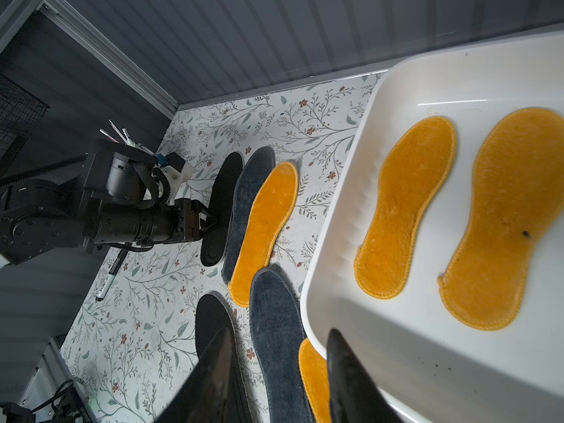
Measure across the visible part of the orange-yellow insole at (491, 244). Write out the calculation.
Actual size ≈ 22.9 cm
Edge pixels: (457, 319), (553, 111)
Apparent size = sqrt((553 - 457)^2 + (319 - 111)^2) = 229 px
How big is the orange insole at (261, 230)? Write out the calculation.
Actual size ≈ 23.2 cm
Edge pixels: (231, 296), (292, 164)
Apparent size = sqrt((292 - 231)^2 + (296 - 164)^2) = 145 px
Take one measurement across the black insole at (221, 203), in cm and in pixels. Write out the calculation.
Actual size ≈ 23.4 cm
Edge pixels: (208, 266), (232, 152)
Apparent size = sqrt((232 - 208)^2 + (266 - 152)^2) = 116 px
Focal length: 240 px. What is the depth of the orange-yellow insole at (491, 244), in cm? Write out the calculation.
Depth = focal length * actual size / apparent size = 240 * 22.9 / 229 = 24.0 cm
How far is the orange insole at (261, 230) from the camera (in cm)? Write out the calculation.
Depth = focal length * actual size / apparent size = 240 * 23.2 / 145 = 38.4 cm
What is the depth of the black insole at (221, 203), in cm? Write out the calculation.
Depth = focal length * actual size / apparent size = 240 * 23.4 / 116 = 48.4 cm
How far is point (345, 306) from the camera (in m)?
0.299
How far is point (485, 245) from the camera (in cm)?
23.9
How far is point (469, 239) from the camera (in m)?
0.249
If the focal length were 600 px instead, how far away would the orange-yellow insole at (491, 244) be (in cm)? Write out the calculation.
Depth = focal length * actual size / apparent size = 600 * 22.9 / 229 = 60.0 cm
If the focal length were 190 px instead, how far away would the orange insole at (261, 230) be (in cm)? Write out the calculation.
Depth = focal length * actual size / apparent size = 190 * 23.2 / 145 = 30.4 cm
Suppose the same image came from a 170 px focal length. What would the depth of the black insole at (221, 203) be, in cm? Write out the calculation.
Depth = focal length * actual size / apparent size = 170 * 23.4 / 116 = 34.3 cm
